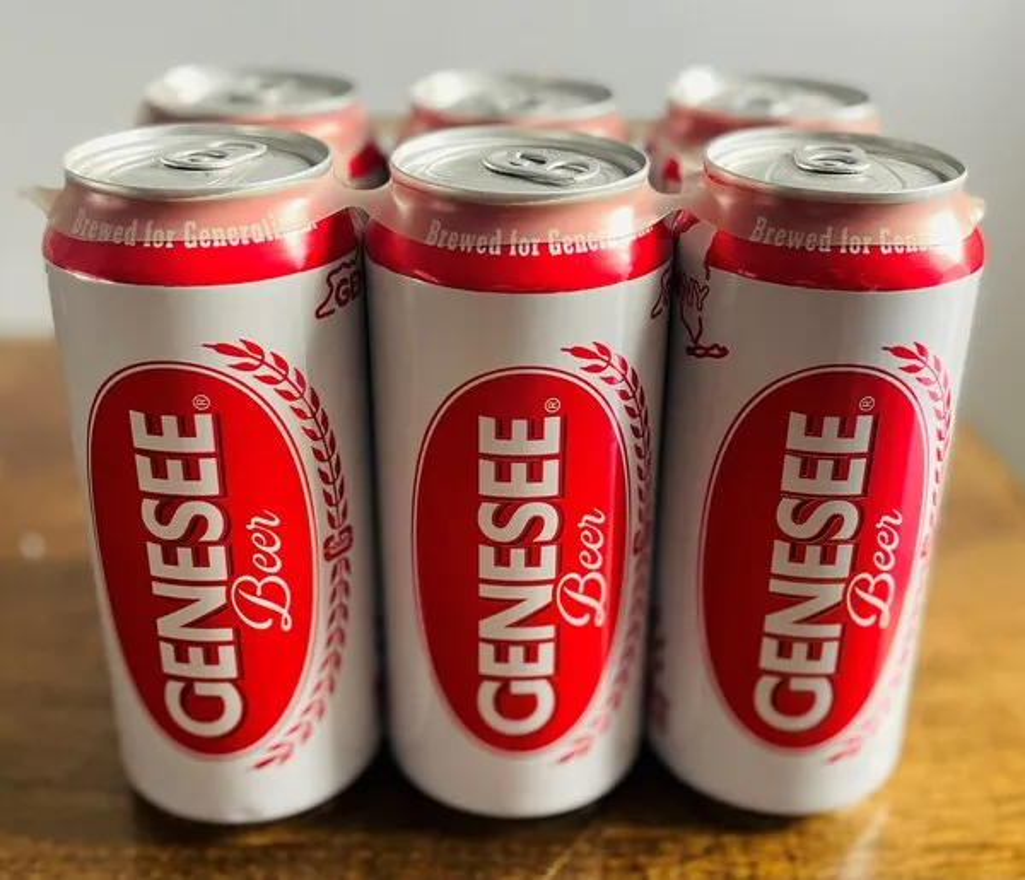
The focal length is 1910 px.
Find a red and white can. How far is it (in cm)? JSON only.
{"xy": [222, 458], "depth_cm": 40.8}
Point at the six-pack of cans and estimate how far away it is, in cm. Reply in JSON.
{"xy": [508, 436], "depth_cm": 40.9}
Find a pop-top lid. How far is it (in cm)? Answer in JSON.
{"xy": [195, 161], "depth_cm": 41.3}
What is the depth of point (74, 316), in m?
0.402
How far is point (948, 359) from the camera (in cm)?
41.1
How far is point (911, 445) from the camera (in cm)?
41.4
